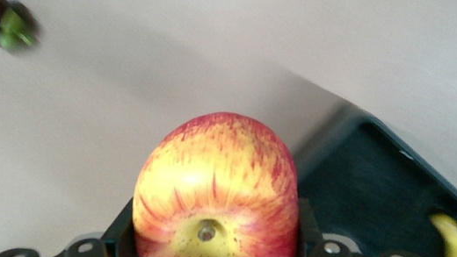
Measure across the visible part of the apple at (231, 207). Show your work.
Physical size ≈ 6.2 cm
Edges: (133, 207), (298, 207)
Size in the image = 298 − 133 = 165 px
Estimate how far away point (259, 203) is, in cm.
11.6
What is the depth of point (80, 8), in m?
0.384
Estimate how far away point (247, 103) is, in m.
0.367
